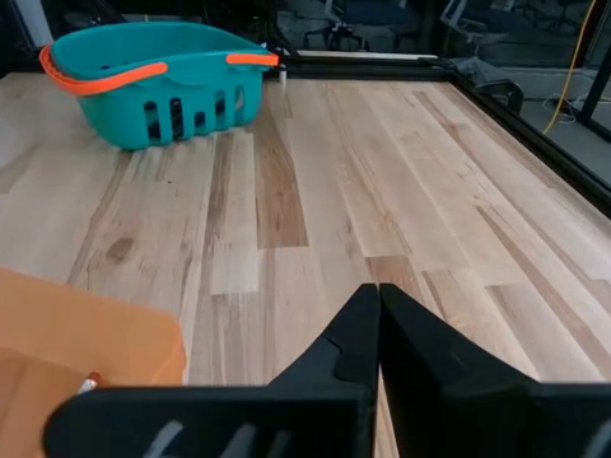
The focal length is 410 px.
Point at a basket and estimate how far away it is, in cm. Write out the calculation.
Location: (163, 78)
Opposite edges: (68, 92), (263, 72)
Apparent size = √((263 − 68)² + (92 − 72)²) = 196 px
Physical size ≈ 20.5 cm
Distance = focal length × physical size / apparent size = 410 × 20.5 / 196 = 42.9 cm
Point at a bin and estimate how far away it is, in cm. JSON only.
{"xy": [42, 323], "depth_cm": 23.9}
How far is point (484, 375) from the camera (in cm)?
6.1
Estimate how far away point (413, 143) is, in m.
0.545
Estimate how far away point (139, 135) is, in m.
0.444
